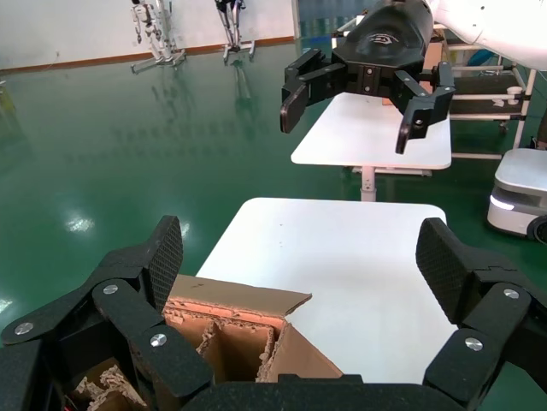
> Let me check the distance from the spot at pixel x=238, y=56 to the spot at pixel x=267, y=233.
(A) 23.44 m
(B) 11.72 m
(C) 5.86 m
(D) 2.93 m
C
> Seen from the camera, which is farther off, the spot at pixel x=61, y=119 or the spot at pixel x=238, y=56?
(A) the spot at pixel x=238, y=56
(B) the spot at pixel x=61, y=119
A
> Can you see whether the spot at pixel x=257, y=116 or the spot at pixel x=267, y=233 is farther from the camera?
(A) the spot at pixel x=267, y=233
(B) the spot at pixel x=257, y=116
B
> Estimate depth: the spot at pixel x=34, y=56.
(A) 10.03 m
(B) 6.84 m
B
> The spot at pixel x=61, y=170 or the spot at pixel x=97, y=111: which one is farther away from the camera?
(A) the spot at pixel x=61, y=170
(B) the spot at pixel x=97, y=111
B
